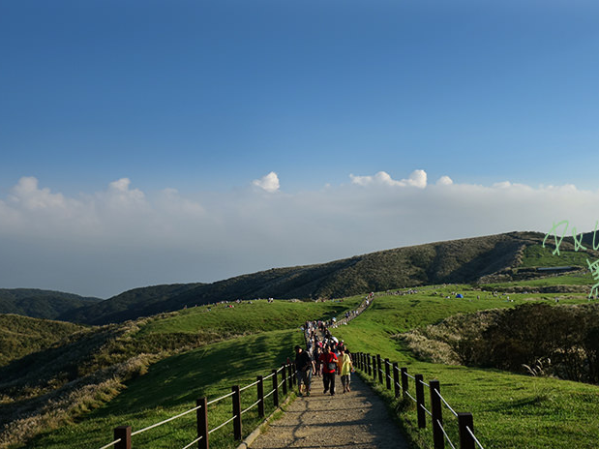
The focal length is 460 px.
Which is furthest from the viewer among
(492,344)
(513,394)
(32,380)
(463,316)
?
(463,316)

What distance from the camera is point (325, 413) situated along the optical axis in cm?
1497

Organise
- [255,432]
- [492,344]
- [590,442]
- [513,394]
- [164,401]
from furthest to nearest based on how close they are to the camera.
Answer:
[492,344] > [164,401] > [513,394] > [255,432] > [590,442]

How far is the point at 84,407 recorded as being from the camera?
25604 millimetres

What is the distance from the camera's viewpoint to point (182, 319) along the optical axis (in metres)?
70.3

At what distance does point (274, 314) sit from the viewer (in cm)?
7398

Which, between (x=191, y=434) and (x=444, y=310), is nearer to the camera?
(x=191, y=434)

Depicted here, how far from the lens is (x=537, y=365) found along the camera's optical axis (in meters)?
36.1

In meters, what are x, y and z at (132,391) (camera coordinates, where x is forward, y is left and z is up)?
(31.31, 11.29, -11.32)

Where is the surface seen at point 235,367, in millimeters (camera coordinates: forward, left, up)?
(30968, 4263, -9613)

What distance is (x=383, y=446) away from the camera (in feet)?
34.5

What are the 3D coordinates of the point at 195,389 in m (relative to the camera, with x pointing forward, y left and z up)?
(24.74, 5.52, -8.86)

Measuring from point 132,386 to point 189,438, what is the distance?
920 inches

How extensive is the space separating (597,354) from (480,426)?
93.4ft

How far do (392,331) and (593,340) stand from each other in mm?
24305

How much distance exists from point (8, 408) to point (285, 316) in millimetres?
42697

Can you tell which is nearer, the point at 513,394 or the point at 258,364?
the point at 513,394

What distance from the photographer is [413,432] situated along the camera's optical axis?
11125mm

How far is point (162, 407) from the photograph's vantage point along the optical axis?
796 inches

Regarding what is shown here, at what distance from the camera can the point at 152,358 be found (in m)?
44.8

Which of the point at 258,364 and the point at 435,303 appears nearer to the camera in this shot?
the point at 258,364

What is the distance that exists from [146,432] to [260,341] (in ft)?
89.3

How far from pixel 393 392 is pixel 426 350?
2537cm
